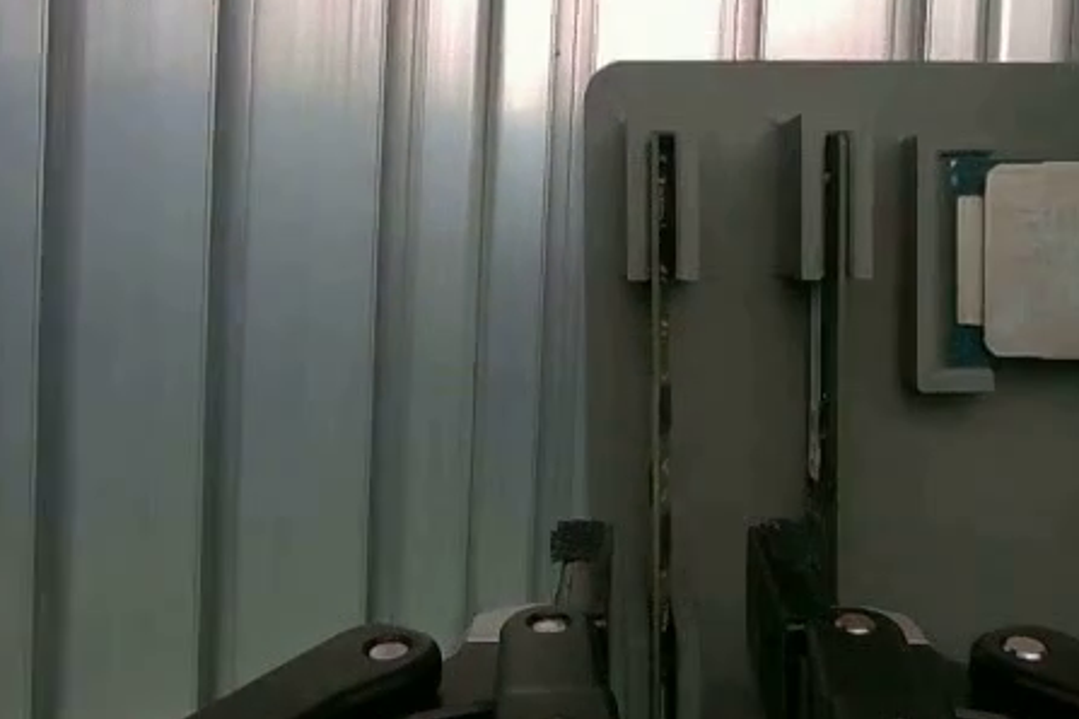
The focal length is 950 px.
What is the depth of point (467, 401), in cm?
22.6
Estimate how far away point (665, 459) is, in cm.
21.6
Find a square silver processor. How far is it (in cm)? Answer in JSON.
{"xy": [1075, 247], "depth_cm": 20.7}
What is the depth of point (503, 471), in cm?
22.7
